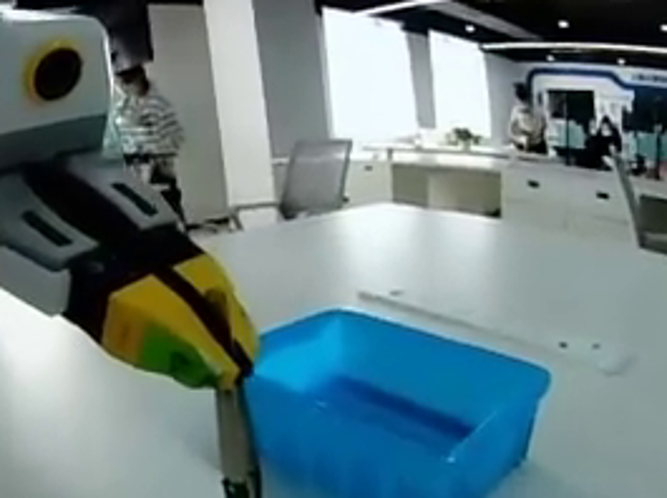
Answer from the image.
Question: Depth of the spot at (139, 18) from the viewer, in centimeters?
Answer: 177

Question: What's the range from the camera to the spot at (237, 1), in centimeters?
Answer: 415

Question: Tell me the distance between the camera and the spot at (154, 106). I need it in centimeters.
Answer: 228

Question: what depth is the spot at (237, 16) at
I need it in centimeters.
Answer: 420

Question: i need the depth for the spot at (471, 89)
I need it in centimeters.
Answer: 638

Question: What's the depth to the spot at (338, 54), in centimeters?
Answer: 527

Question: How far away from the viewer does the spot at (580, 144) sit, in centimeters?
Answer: 492

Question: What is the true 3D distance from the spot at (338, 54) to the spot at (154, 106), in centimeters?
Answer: 339

